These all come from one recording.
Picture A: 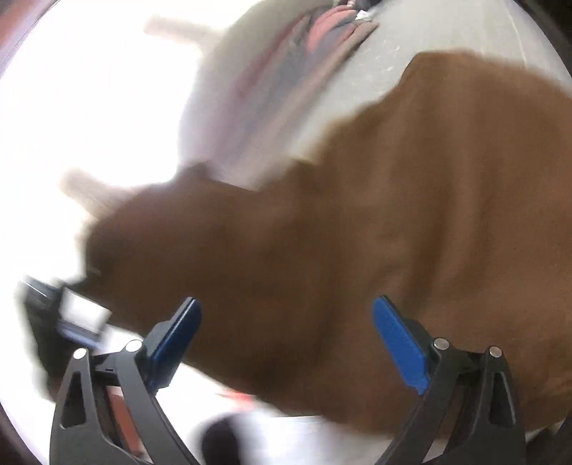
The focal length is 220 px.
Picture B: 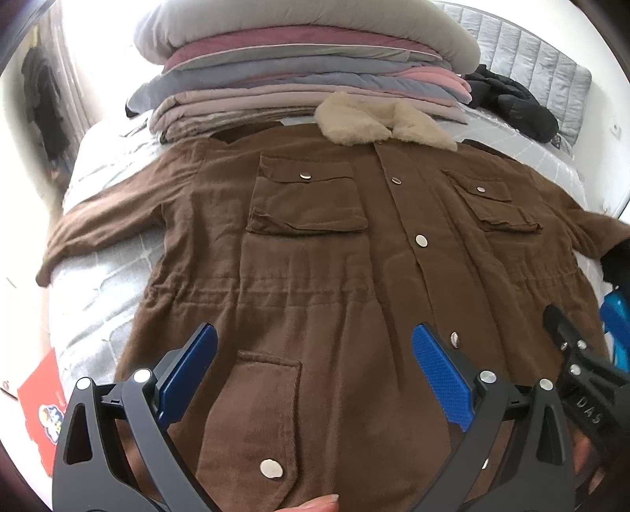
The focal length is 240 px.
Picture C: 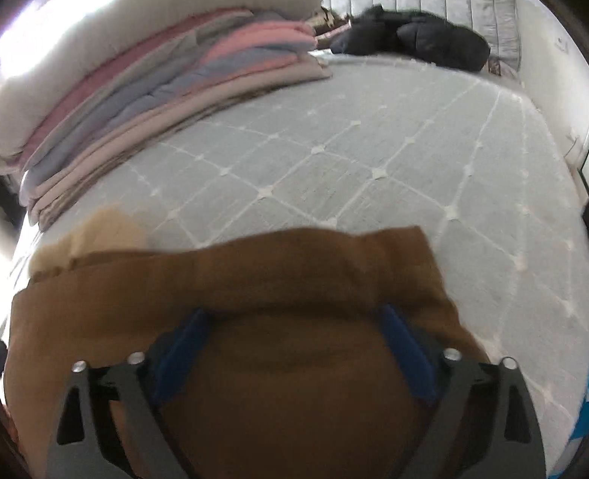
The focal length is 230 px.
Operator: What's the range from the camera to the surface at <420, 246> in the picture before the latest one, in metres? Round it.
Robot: 0.23 m
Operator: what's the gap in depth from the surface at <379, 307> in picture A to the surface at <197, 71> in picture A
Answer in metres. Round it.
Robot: 0.31 m
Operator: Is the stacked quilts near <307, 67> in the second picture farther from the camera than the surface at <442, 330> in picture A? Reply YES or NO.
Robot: YES
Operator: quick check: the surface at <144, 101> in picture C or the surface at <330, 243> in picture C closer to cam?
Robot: the surface at <330, 243> in picture C
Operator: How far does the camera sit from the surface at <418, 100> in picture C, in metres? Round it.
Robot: 0.28 m
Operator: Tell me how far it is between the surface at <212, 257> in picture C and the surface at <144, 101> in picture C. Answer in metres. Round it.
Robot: 0.38 m
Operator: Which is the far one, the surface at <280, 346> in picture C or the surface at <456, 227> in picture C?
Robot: the surface at <456, 227> in picture C
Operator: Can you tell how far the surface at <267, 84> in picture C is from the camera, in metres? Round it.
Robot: 0.33 m
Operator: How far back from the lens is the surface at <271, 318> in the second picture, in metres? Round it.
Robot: 0.18 m
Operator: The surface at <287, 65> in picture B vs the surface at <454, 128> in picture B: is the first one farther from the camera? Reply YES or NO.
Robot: NO
